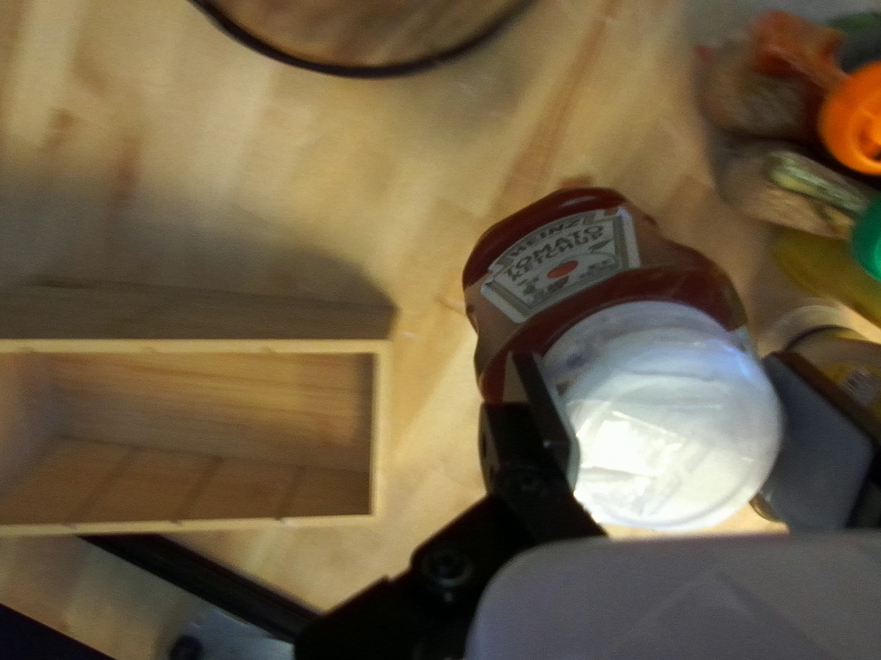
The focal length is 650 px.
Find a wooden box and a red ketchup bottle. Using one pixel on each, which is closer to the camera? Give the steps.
Wooden box: at (133, 408), depth ≈ 46.0 cm
Red ketchup bottle: at (593, 294), depth ≈ 16.7 cm
Comparison: 16.7 < 46.0
Closer to the camera: red ketchup bottle
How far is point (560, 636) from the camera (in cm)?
7.0
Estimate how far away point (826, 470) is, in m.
0.129
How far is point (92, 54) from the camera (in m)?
0.378
